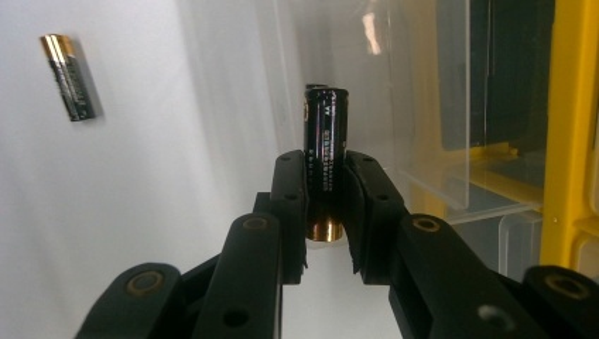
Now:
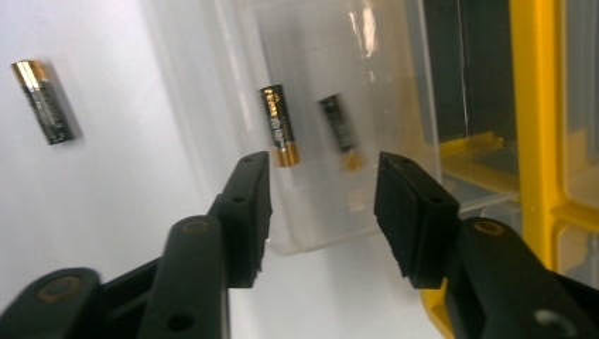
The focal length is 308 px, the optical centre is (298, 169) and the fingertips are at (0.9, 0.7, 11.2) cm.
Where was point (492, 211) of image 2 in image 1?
[511, 220]
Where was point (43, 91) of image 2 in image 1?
[69, 67]
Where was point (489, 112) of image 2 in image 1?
[507, 122]
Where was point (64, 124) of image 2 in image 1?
[86, 102]
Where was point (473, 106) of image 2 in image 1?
[493, 116]
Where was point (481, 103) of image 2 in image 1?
[500, 114]
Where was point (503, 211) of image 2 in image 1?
[523, 220]
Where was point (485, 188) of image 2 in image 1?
[505, 197]
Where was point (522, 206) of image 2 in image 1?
[543, 217]
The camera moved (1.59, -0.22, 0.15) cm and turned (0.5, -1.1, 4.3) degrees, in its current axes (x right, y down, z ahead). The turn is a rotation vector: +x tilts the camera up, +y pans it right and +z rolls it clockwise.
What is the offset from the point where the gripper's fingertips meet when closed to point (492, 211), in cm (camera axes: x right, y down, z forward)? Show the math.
In image 1: (511, 220)
Lens distortion: small
Corrected for the turn = (511, 220) rotated by (-0.5, 1.1, -4.3) degrees = (524, 207)
Parallax in x = 524 − 492 = 32 px
Pixels from centre = 524 − 298 = 226 px
Depth = (focal length × move right − pixels from centre × move ahead) / parallax = (308 × 1.59 − 226 × 0.15) / 32 = (489.72 − 33.9) / 32 = 455.82 / 32 = 14.2 cm
Right of the camera = (x − centre x) × depth / focal length = (492 − 298) × 14.2 / 308 = 8.9 cm
Down from the camera = (y − centre y) × depth / focal length = (211 − 169) × 14.2 / 308 = 1.9 cm
From the fingertips = (right, down, depth) − fingertips = (8.9, 1.9, 14.2) − (0.9, 0.7, 11.2) = (8.0, 1.2, 3.0) cm
Between the fingers? no
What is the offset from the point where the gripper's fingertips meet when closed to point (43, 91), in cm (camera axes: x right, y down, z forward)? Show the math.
In image 1: (69, 67)
Lens distortion: small
Corrected for the turn = (69, 67) rotated by (-0.5, 1.1, -4.3) degrees = (72, 88)
Parallax in x = 72 − 43 = 29 px
Pixels from centre = 72 − 298 = -226 px
Depth = (focal length × move right − pixels from centre × move ahead) / parallax = (308 × 1.59 − (-226) × 0.15) / 29 = (489.72 − (-33.9)) / 29 = 523.62 / 29 = 18.1 cm
Right of the camera ≈ -15.2 cm
Down from the camera ≈ -4.6 cm
From the fingertips = (right, down, depth) − fingertips = (-15.2, -4.6, 18.1) − (0.9, 0.7, 11.2) = (-16.1, -5.3, 6.9) cm
Between the fingers? no
